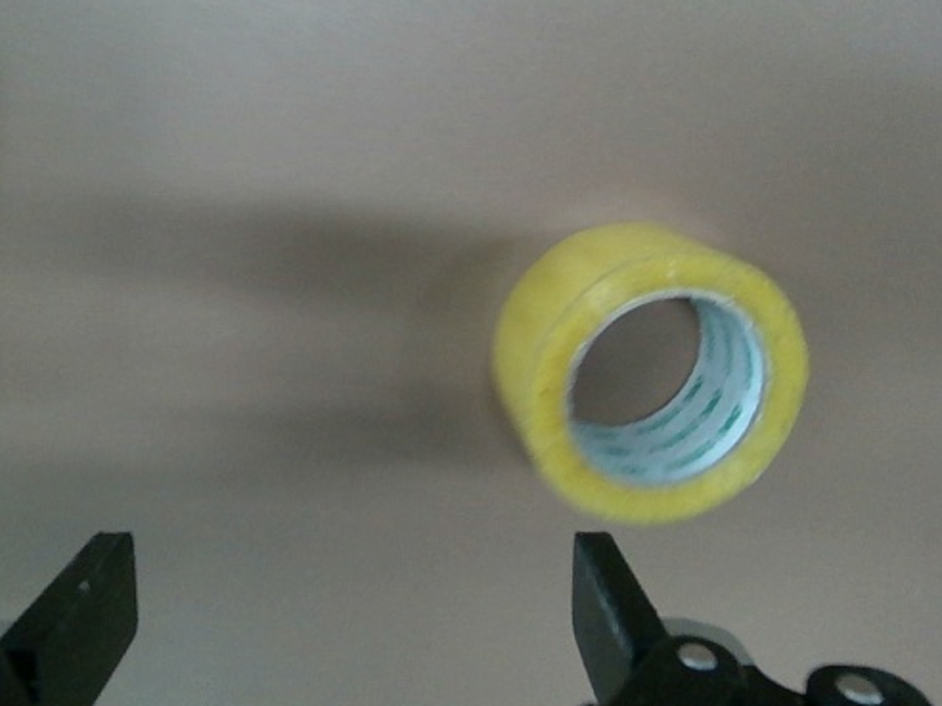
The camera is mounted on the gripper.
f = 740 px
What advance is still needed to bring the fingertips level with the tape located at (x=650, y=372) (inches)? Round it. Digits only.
6
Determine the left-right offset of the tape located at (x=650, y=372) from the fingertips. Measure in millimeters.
118 to the right
